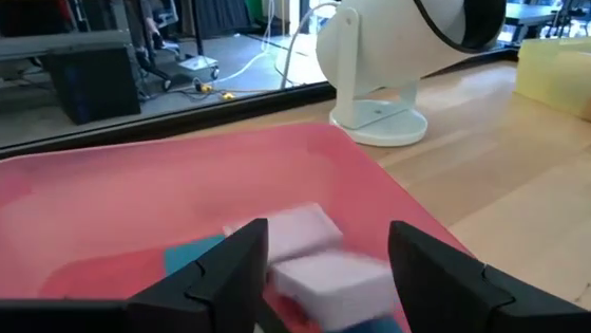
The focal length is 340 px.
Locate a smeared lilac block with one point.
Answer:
(329, 282)

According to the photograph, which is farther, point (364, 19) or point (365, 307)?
point (364, 19)

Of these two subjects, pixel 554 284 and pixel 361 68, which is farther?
pixel 361 68

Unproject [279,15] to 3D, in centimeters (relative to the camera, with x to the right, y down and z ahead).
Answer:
(-25.3, -232.7, 531.3)

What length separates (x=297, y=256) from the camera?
15.4 centimetres

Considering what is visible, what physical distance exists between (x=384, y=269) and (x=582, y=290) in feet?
0.463

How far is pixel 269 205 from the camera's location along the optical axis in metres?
0.230

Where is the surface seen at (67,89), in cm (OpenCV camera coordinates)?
(-165.7, -55.8, 246.9)

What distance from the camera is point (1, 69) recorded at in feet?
8.949

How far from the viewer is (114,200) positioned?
195 millimetres

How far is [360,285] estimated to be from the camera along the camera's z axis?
0.412 feet

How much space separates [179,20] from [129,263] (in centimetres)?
466.9

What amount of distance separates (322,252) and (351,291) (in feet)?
0.118

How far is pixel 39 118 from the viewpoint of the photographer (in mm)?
2585

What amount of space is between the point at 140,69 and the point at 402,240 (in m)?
3.709

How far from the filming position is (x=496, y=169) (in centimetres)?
30.4

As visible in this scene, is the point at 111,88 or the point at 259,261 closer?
the point at 259,261

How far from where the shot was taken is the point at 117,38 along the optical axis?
268.1 centimetres
